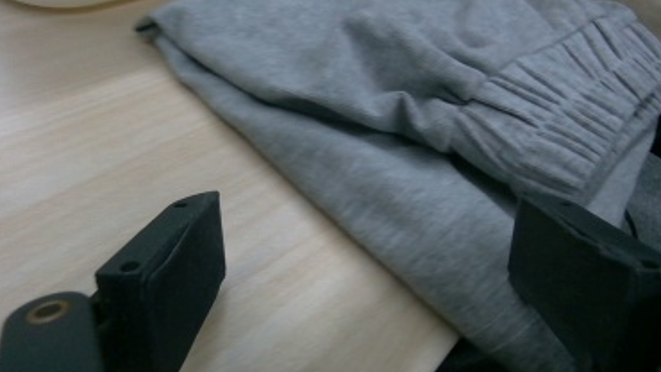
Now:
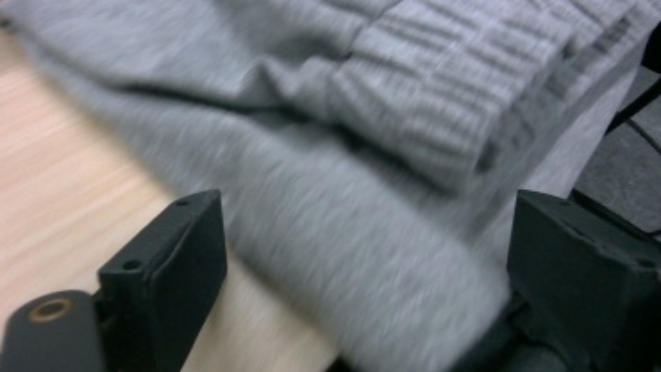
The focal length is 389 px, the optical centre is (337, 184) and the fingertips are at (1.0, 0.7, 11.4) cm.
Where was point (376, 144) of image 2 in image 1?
[488, 171]
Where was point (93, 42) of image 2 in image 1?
[244, 58]
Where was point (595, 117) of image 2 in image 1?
[629, 167]
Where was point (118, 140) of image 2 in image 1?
[254, 145]
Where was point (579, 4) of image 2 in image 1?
[621, 78]
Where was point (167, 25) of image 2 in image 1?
[294, 49]
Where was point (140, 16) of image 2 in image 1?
[272, 39]
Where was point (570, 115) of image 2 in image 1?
[617, 166]
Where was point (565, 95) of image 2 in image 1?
[615, 148]
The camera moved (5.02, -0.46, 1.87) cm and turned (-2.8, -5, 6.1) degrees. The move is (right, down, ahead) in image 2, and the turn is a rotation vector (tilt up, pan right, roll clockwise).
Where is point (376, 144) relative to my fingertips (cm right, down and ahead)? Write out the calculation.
In image 1: (488, 171)
Lens distortion: small
With the camera's turn undone = (488, 171) rotated by (2.8, 5, -6.1) degrees = (526, 133)
Shift in x = 526 - 376 = 150 px
Pixels from centre = 526 - 337 = 189 px
Depth = (focal length * move right - pixels from centre * move ahead) / shift = (389 * 5.02 - 189 * 1.87) / 150 = (1952.78 - 353.43) / 150 = 1599.35 / 150 = 10.7 cm
Right of the camera = (x - centre x) * depth / focal length = (376 - 337) * 10.7 / 389 = 1.1 cm
Down from the camera = (y - centre y) * depth / focal length = (144 - 184) * 10.7 / 389 = -1.1 cm
From the fingertips = (right, down, depth) - fingertips = (1.1, -1.1, 10.7) - (1.0, 0.7, 11.4) = (0.1, -1.8, -0.7) cm
Between the fingers? no
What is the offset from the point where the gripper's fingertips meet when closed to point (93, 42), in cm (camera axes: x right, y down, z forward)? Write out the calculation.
In image 1: (244, 58)
Lens distortion: small
With the camera's turn undone = (244, 58) rotated by (2.8, 5, -6.1) degrees = (264, 48)
Shift in x = 264 - 93 = 171 px
Pixels from centre = 264 - 337 = -73 px
Depth = (focal length * move right - pixels from centre * move ahead) / shift = (389 * 5.02 - (-73) * 1.87) / 171 = (1952.78 - (-136.51)) / 171 = 2089.29 / 171 = 12.2 cm
Right of the camera = (x - centre x) * depth / focal length = (93 - 337) * 12.2 / 389 = -7.7 cm
Down from the camera = (y - centre y) * depth / focal length = (42 - 184) * 12.2 / 389 = -4.5 cm
From the fingertips = (right, down, depth) - fingertips = (-7.7, -4.5, 12.2) - (1.0, 0.7, 11.4) = (-8.7, -5.2, 0.8) cm
Between the fingers? no
